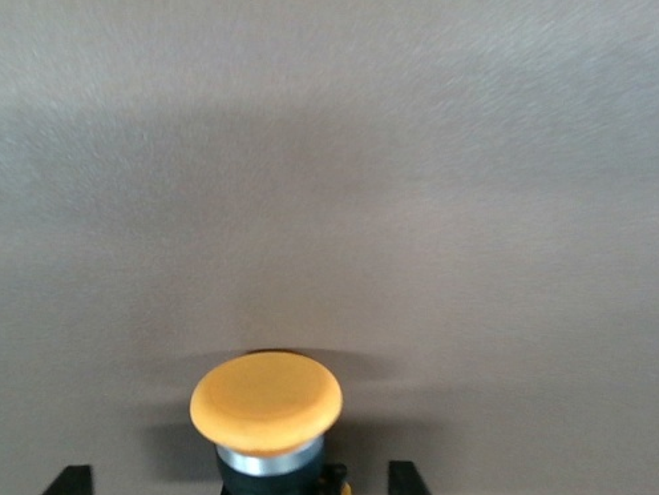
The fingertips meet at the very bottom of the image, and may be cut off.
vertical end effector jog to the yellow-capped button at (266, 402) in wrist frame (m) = up 0.035
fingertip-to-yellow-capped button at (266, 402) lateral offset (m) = right 0.008
